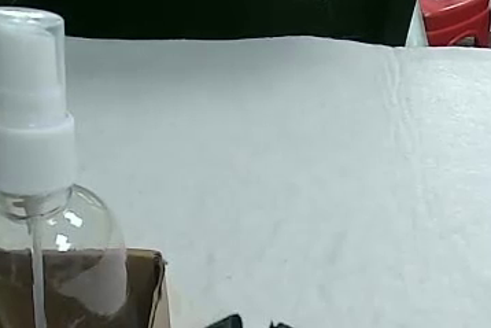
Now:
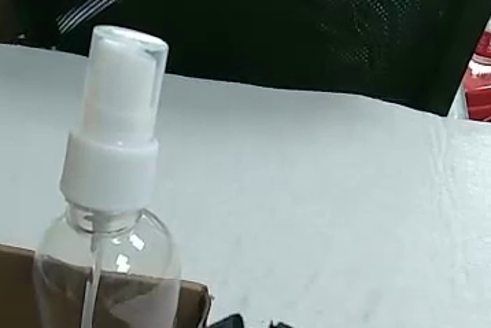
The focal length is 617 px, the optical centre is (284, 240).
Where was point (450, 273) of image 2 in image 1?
[411, 205]
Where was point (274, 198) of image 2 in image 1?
[231, 152]
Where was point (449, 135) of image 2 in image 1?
[401, 65]
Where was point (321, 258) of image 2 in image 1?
[282, 207]
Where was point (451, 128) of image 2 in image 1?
[403, 57]
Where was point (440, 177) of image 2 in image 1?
[396, 109]
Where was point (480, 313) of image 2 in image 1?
[443, 240]
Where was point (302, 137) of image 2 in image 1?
[254, 87]
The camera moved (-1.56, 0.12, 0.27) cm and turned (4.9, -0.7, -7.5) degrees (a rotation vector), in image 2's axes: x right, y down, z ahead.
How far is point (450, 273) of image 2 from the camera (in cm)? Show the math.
In image 1: (411, 205)
Lens distortion: small
Without the rotation = (411, 205) rotated by (-4.9, 0.7, 7.5) degrees = (419, 275)
Shift in x = 419 − 450 = -31 px
Pixels from centre = 419 − 284 = 135 px
Depth = (focal length × move right − pixels from centre × move ahead) / shift = (617 × (-1.56) − 135 × 0.27) / (-31) = (-962.52 − 36.45) / (-31) = -998.97 / (-31) = 32.2 cm
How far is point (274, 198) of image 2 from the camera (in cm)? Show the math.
In image 1: (231, 152)
Lens distortion: small
Without the rotation = (231, 152) rotated by (-4.9, 0.7, 7.5) degrees = (247, 200)
Shift in x = 247 − 274 = -27 px
Pixels from centre = 247 − 284 = -37 px
Depth = (focal length × move right − pixels from centre × move ahead) / shift = (617 × (-1.56) − (-37) × 0.27) / (-27) = (-962.52 − (-9.99)) / (-27) = -952.53 / (-27) = 35.3 cm
